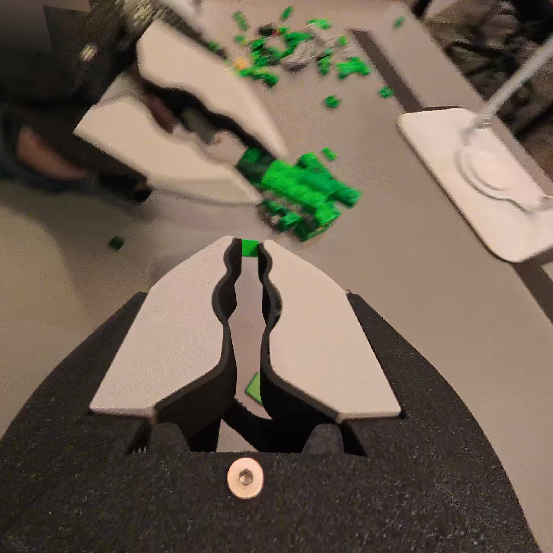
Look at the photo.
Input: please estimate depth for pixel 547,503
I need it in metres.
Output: 0.260
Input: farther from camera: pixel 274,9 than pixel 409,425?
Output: Yes
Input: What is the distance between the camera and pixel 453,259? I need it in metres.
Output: 0.338
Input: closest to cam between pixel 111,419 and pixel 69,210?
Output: pixel 111,419
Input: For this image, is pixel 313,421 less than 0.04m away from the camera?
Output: No
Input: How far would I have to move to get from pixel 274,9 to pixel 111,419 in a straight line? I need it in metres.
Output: 0.550
